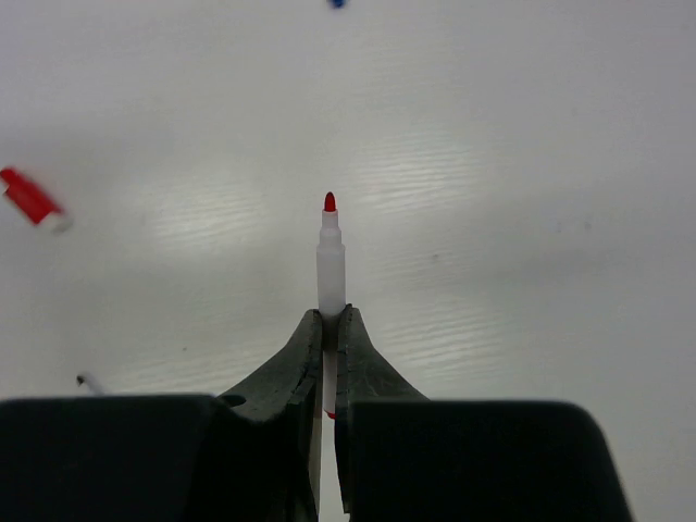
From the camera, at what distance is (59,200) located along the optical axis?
239 millimetres

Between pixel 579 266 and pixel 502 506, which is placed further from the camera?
pixel 579 266

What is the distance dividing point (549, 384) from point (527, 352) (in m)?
0.024

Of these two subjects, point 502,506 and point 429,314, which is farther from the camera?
point 429,314

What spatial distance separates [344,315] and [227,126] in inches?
6.04

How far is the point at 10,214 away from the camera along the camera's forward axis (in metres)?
0.239

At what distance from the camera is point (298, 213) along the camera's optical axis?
24.3 cm

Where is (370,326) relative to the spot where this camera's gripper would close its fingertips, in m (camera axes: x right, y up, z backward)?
(0.017, -0.017, -0.100)

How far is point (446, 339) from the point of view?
0.251 m

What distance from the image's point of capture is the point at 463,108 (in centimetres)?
24.2

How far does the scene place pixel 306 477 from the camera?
0.069 meters

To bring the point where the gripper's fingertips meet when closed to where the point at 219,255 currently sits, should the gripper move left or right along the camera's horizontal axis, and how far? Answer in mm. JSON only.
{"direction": "left", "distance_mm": 69}

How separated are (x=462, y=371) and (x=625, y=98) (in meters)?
0.183

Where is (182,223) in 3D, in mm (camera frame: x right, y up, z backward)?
(-95, 23, -242)

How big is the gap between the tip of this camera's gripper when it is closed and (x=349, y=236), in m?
0.102

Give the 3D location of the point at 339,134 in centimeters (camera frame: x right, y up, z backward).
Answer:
(-0.6, 7.3, -24.1)

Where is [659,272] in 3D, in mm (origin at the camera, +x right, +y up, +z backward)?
(183, -5, -252)

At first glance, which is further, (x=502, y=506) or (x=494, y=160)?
(x=494, y=160)

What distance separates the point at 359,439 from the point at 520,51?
0.265 m

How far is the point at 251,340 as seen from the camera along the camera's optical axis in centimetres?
24.8

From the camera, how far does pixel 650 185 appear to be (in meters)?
0.248

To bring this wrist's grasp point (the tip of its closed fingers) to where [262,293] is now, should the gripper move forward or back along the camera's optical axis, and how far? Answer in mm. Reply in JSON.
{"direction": "forward", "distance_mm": 97}

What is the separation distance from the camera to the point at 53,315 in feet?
0.800

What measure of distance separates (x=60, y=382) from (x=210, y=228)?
0.413 feet

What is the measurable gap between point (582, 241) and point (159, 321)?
0.249 metres
